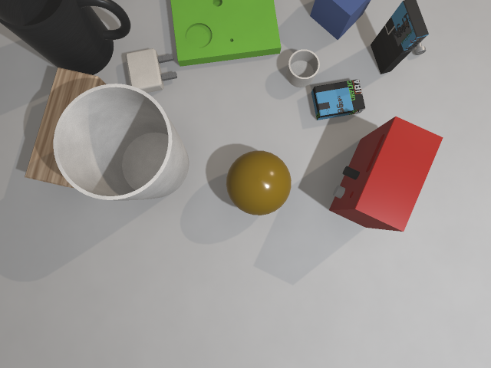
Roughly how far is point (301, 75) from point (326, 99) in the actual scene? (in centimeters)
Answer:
4.4 centimeters
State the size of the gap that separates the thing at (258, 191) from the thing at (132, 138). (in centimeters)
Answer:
4.4 centimeters
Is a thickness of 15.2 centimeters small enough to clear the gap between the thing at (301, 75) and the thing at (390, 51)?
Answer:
no
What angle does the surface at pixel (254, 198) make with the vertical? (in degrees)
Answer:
55 deg
